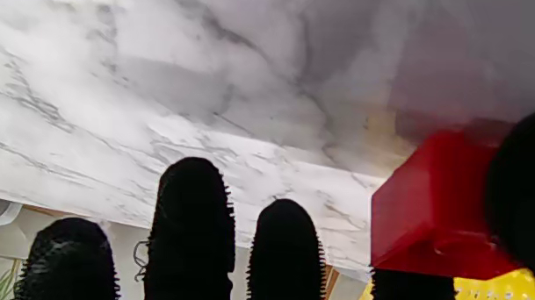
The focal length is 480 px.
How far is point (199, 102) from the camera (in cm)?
11.6
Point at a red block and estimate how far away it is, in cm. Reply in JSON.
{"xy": [430, 239], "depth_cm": 9.1}
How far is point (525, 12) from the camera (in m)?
0.06
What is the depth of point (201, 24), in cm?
8.1
